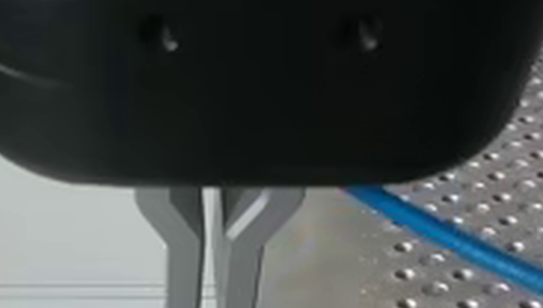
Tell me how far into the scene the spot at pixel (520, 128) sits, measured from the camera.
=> 45.4 centimeters.
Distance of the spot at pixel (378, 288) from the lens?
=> 33.6 centimeters.
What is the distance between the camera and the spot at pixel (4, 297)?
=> 155.4 centimeters.
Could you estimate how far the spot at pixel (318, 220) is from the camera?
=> 38.6 centimeters.
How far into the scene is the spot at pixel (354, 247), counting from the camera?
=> 36.4 centimeters.
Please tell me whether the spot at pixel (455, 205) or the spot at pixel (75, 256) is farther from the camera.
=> The spot at pixel (75, 256).
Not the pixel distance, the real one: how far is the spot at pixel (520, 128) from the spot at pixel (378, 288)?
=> 15.3 centimeters.
